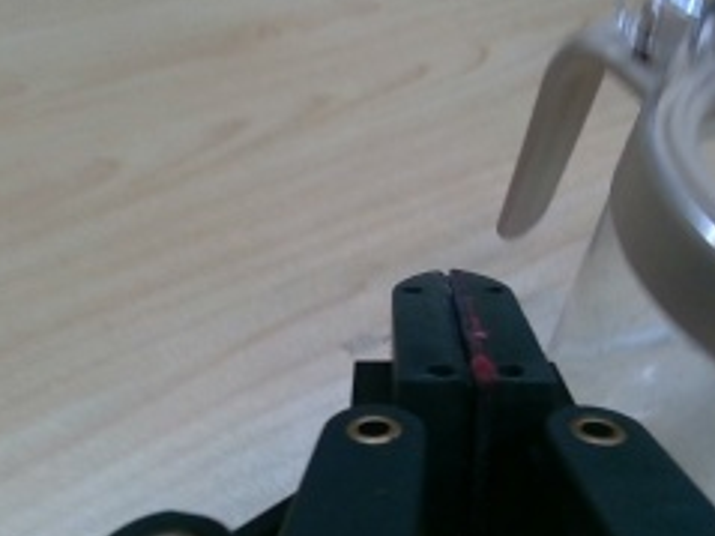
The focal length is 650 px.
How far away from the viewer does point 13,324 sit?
18.7cm

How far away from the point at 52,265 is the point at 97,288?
0.72 inches

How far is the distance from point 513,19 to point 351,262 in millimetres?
177

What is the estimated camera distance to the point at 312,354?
0.597 feet

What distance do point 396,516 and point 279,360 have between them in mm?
124

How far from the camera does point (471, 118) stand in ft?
0.850

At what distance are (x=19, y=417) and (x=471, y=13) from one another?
0.262 m

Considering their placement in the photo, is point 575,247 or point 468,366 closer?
point 468,366

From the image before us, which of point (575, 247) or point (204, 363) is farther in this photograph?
point (575, 247)

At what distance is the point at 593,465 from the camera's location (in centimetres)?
6.5

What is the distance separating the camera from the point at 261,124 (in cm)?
25.3

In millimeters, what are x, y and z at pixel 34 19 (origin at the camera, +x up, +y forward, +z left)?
(112, 302, 146)

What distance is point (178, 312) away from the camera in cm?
19.1

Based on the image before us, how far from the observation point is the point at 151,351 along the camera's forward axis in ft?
0.596

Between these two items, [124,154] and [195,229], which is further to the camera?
[124,154]

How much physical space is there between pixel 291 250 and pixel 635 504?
160 mm

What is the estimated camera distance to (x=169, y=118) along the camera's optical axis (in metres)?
0.254

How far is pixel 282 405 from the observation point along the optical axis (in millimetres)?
171

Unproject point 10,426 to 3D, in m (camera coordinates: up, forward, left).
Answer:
(-0.040, 0.166, 0.088)

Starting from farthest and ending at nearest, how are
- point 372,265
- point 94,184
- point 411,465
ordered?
point 94,184
point 372,265
point 411,465

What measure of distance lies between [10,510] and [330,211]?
0.411 feet

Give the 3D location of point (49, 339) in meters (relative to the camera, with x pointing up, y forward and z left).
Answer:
(-0.020, 0.184, 0.086)

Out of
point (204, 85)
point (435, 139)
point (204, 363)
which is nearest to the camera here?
point (204, 363)
